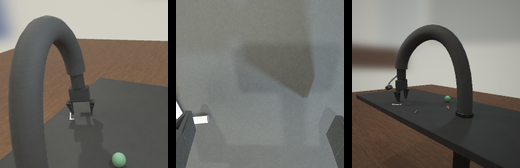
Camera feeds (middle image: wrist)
Operator: From this vantage point, how far off is the spot at 301,17 in millimetres? Answer in JSON.
Robot: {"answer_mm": 83}
Operator: From this vantage point, how far off is the spot at 296,93 in millimetres? Answer in JSON.
Robot: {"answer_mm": 114}
Operator: From this vantage point, how far off is the spot at 219,88 in millimetres? Answer in JSON.
Robot: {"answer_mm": 107}
Operator: From this vantage point, how far off is the spot at 189,14 in millimetres? Answer in JSON.
Robot: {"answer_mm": 78}
Operator: From this vantage point, how far off is the spot at 327,34 in millimetres? Answer in JSON.
Robot: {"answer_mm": 89}
